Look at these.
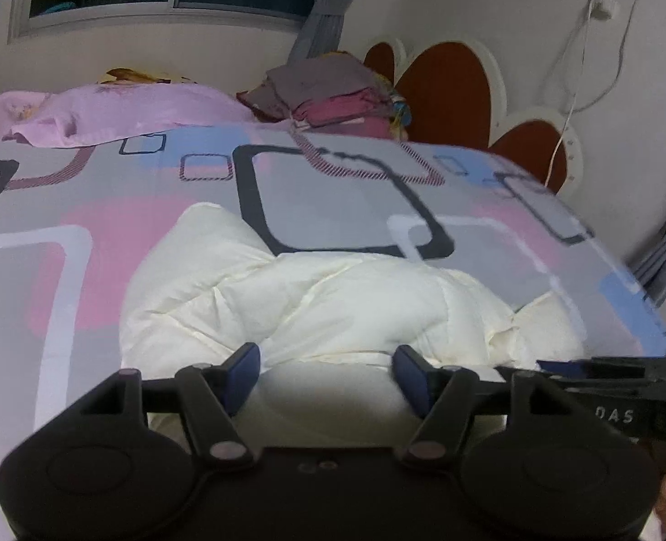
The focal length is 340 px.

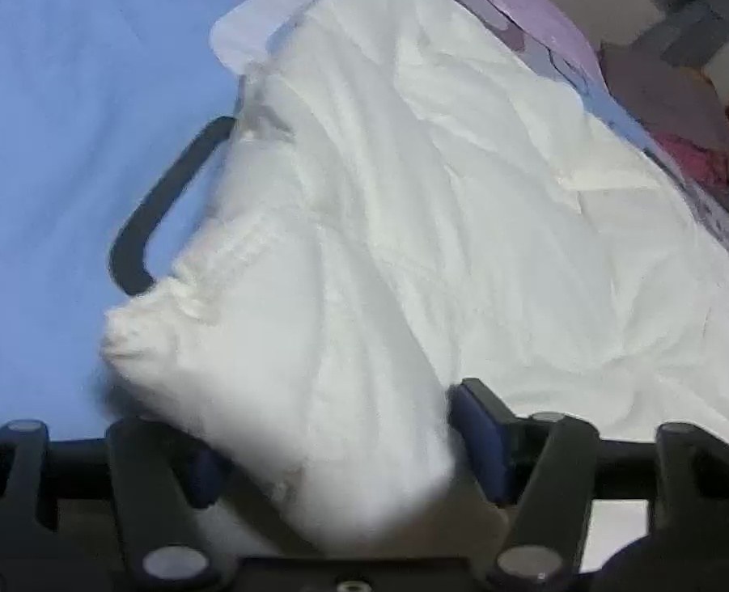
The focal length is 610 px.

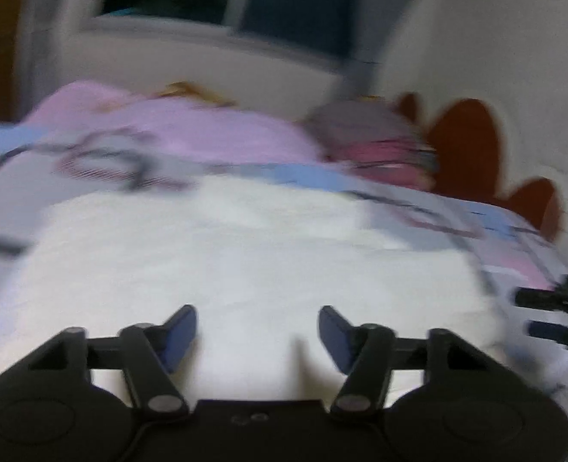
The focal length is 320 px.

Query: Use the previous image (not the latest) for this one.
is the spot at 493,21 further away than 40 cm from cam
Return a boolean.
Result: true
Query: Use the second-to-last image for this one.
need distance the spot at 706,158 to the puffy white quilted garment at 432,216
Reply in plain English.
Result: Roughly 166.4 cm in a straight line.
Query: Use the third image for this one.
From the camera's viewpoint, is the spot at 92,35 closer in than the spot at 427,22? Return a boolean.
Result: true
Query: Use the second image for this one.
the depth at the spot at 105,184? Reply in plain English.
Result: Maybe 18.3 cm.
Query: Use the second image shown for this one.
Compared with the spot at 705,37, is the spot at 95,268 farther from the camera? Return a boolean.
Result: false
